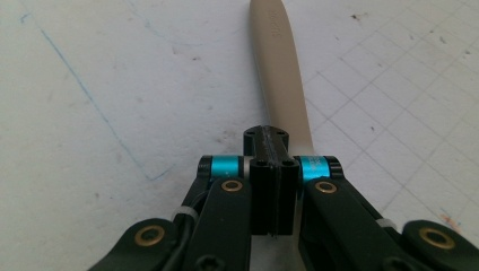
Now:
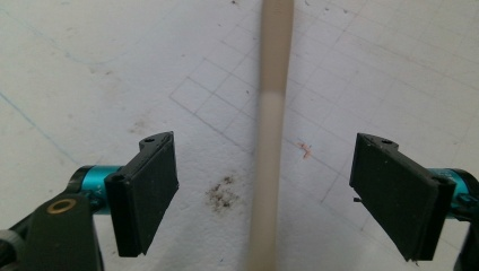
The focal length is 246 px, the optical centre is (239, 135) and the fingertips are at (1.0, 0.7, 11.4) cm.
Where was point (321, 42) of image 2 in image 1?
[463, 89]
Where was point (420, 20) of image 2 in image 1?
out of view
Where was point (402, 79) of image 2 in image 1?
out of view
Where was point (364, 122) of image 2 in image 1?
out of view
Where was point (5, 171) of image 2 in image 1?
[42, 150]
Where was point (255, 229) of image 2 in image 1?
out of view
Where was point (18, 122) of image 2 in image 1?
[72, 90]
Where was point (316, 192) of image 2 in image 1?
out of view
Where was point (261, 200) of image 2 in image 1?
out of view
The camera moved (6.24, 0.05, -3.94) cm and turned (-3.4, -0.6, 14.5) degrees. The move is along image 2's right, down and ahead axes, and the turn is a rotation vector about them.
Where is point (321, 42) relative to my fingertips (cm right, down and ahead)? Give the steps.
In image 1: (463, 89)
Lens distortion: small
With the camera's turn undone = (463, 89) rotated by (3.4, 0.6, -14.5) degrees = (451, 16)
Shift in x = 451 − 321 = 130 px
Pixels from centre = 451 − 239 = 212 px
Depth = (focal length × move right − pixels from centre × move ahead) ÷ shift = (246 × 6.24 − 212 × (-3.94)) ÷ 130 = (1535.04 − (-835.28)) ÷ 130 = 2370.32 ÷ 130 = 18.2 cm
Right of the camera = (x − centre x) × depth ÷ focal length = (321 − 239) × 18.2 ÷ 246 = 6.1 cm
Down from the camera = (y − centre y) × depth ÷ focal length = (42 − 135) × 18.2 ÷ 246 = -6.9 cm
From the fingertips = (right, down, depth) − fingertips = (6.1, -6.9, 18.2) − (1.0, 0.7, 11.4) = (5.1, -7.6, 6.8) cm
Would the fingertips close on that exact spot? no
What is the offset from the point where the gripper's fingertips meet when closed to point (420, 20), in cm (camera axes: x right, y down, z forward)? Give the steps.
In image 1: out of view, so can't triangulate
Estimated depth ≈ 18.0 cm
Right of the camera ≈ 13.4 cm
Down from the camera ≈ -8.5 cm
From the fingertips = (right, down, depth) − fingertips = (13.4, -8.5, 18.0) − (1.0, 0.7, 11.4) = (12.4, -9.2, 6.6) cm
Would the fingertips close on that exact spot? no
